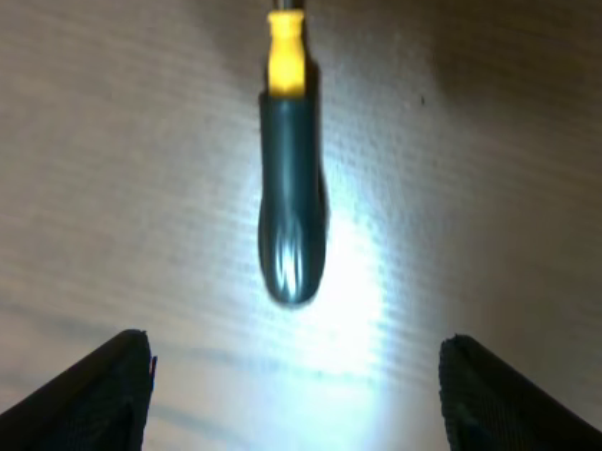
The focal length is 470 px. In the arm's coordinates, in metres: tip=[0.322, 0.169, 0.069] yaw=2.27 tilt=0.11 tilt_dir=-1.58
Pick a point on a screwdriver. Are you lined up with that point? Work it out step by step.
Screwdriver: at (293, 209)
Going straight down, the gripper lands at: (312, 217)
Offset right in the image: about -0.007 m
Offset up in the image: about 0.003 m
Image right, in the arm's axes = (cos(yaw), sin(yaw)) = (cos(2.27), sin(2.27)) = (-0.644, 0.765)
Image up, in the arm's axes = (-sin(yaw), cos(yaw)) = (-0.765, -0.644)
Move = offset right * image right + offset up * image up = -0.007 * (-0.644, 0.765) + 0.003 * (-0.765, -0.644) = (0.002, -0.007) m
Target = tip + move = (0.322, 0.169) + (0.002, -0.007) = (0.324, 0.162) m
Distance to move = sqrt(0.002^2 + (-0.007)^2) = 0.007 m
Lined up (within 0.02 m)? 0.007 < 0.02, so yes
